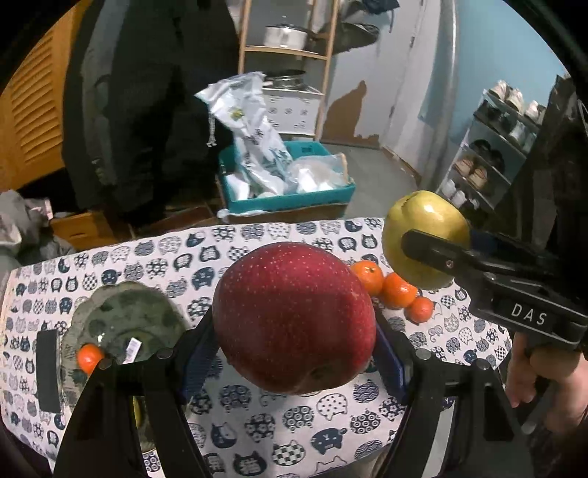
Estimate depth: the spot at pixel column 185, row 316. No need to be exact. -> 29 cm
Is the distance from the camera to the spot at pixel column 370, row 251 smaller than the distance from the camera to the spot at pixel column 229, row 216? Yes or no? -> yes
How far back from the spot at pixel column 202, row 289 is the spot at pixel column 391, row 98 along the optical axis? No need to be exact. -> 109 cm
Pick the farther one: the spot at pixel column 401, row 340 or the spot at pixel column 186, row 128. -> the spot at pixel column 186, row 128
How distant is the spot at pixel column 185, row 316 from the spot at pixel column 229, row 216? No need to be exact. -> 29 cm
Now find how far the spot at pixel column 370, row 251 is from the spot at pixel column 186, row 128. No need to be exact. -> 54 cm
